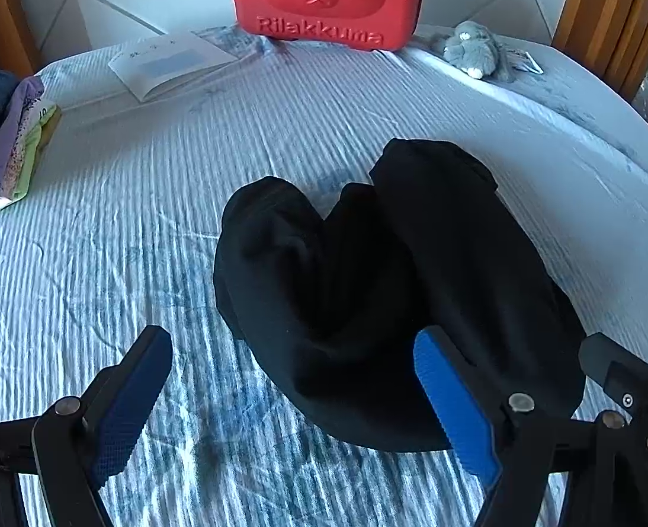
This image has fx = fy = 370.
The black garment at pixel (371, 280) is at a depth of 246 millimetres.
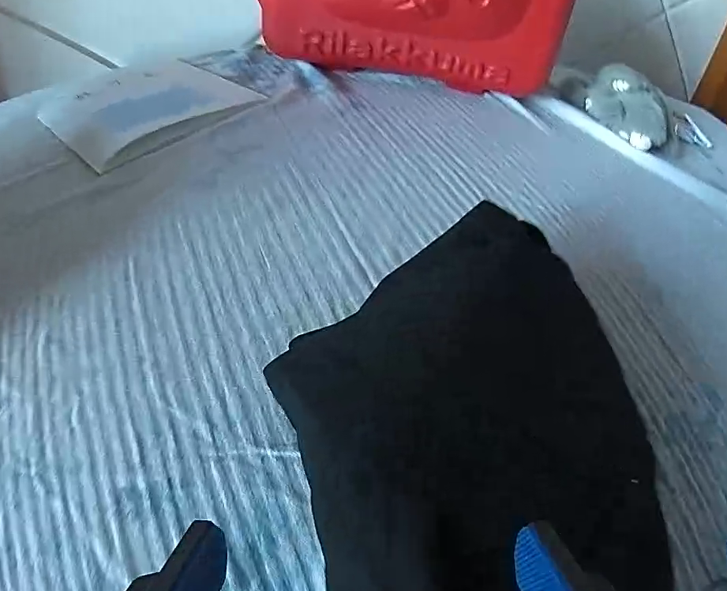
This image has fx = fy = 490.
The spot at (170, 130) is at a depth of 361 millimetres.
